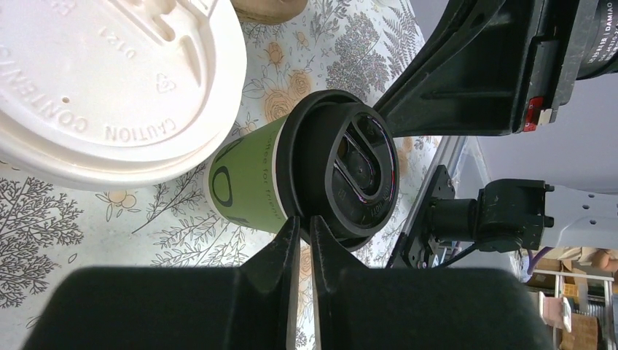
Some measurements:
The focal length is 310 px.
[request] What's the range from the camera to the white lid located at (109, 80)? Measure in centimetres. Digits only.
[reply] 8.7
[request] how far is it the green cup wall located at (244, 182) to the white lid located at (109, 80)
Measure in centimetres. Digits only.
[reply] 9.9
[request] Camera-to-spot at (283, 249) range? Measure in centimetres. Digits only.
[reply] 9.9
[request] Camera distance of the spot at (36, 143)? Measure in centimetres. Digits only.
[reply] 7.7
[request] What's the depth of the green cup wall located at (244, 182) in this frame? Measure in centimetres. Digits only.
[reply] 18.0
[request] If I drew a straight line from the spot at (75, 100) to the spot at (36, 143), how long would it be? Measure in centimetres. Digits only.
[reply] 1.4
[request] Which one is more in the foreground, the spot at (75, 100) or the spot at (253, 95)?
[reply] spot at (75, 100)
